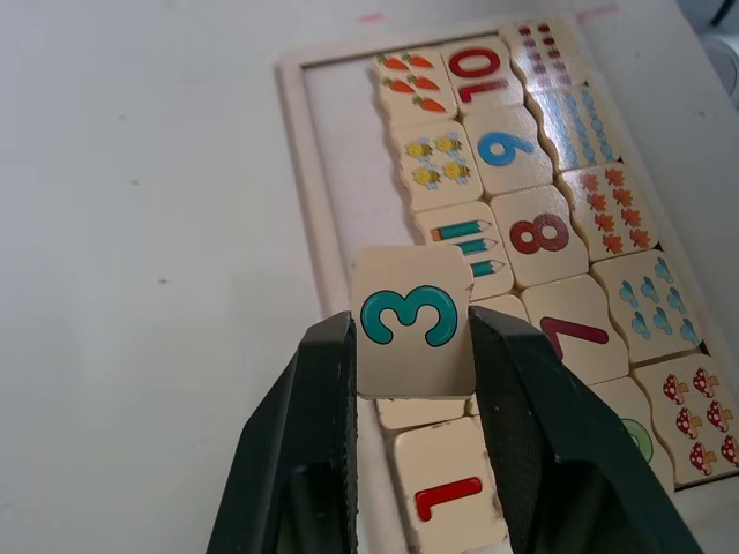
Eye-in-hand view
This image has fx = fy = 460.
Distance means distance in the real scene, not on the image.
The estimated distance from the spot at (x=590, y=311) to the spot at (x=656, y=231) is 4.2cm.
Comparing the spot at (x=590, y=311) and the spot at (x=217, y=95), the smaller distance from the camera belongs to the spot at (x=590, y=311).
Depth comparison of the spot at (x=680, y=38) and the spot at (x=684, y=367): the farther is the spot at (x=680, y=38).
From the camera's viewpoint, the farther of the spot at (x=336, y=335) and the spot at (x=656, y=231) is the spot at (x=656, y=231).
